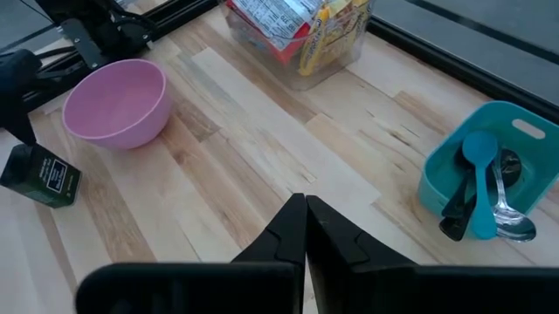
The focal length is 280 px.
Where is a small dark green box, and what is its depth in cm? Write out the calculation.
Location: (39, 175)
Opposite edges: (32, 198), (53, 154)
Apparent size = sqrt((53 - 32)^2 + (198 - 154)^2) = 49 px
Real size ≈ 6.1 cm
Depth = focal length * real size / apparent size = 280 * 6.1 / 49 = 34.9 cm
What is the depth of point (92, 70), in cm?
52.7
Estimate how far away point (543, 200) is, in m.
0.325
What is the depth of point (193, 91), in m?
0.488
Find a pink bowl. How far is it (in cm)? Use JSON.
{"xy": [117, 105], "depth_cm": 45.3}
